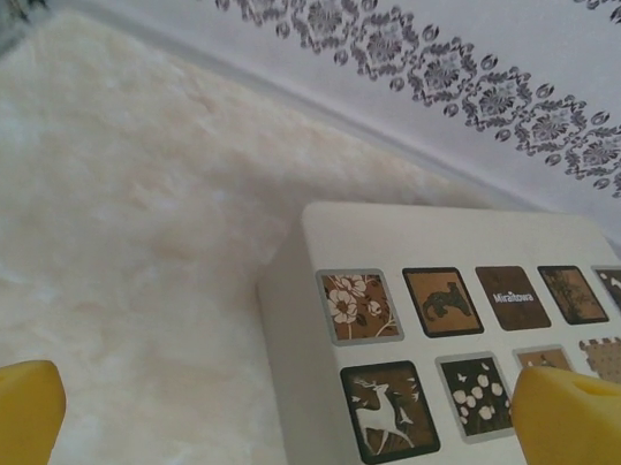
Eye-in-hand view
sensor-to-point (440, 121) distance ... 18.0 in.
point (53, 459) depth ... 8.2 in.
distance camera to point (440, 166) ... 18.8 in.
